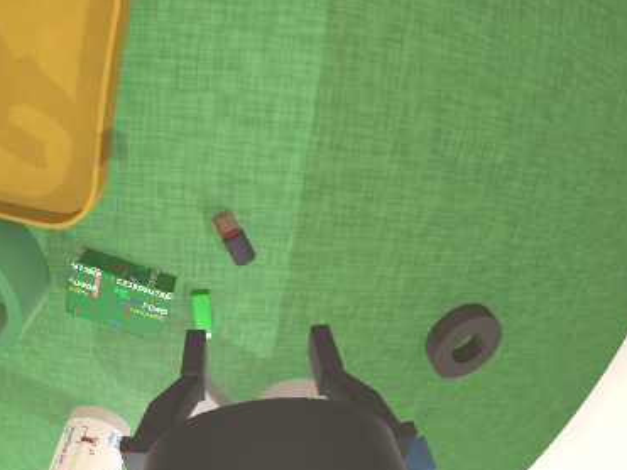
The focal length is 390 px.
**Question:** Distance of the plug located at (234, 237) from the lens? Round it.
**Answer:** approx. 9 inches

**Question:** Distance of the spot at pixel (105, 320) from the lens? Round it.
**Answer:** approx. 9 inches

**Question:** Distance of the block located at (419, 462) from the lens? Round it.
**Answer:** approx. 14 inches

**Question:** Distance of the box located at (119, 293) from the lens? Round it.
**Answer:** approx. 9 inches

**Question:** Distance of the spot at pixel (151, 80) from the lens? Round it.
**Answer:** approx. 8 inches

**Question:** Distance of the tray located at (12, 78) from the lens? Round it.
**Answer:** approx. 7 inches

